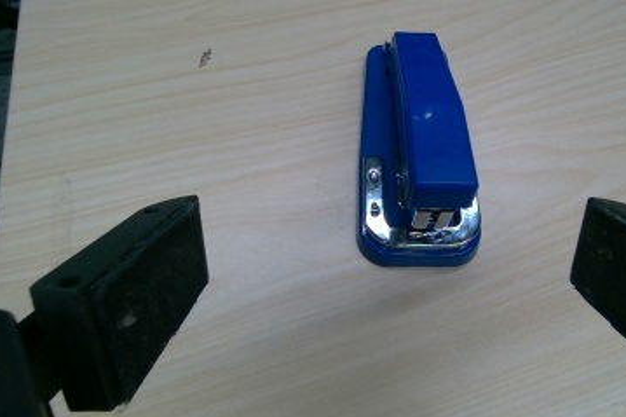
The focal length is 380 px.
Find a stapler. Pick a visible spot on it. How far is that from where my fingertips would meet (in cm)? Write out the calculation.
Where the fingertips would meet: pixel (396, 216), depth ≈ 11.2 cm
Stapler: pixel (417, 199), depth ≈ 13.2 cm
Forward = object depth - fingertip depth = 13.2 - 11.2 = 2.0 cm
Right of the fingertips ≈ 0.9 cm
Down from the fingertips ≈ -0.5 cm
Straight-line distance = sqrt(forward^2 + right^2 + down^2) = sqrt(2.0^2 + 0.9^2 + (-0.5)^2) = 2.2 cm
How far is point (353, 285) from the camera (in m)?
0.174
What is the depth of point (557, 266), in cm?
18.2
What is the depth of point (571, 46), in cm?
25.0
